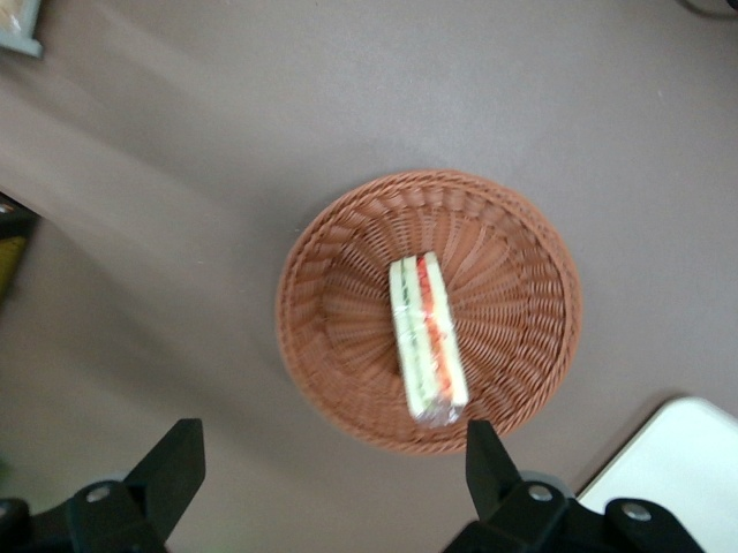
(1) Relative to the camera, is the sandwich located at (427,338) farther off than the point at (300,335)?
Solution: no
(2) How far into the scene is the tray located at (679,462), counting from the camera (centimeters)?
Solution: 52.2 centimeters
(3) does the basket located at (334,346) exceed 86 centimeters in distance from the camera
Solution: no
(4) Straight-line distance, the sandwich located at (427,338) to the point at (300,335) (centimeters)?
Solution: 13.8 centimeters
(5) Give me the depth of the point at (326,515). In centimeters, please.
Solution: 56.6 centimeters
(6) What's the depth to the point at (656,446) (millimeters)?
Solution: 517 millimeters
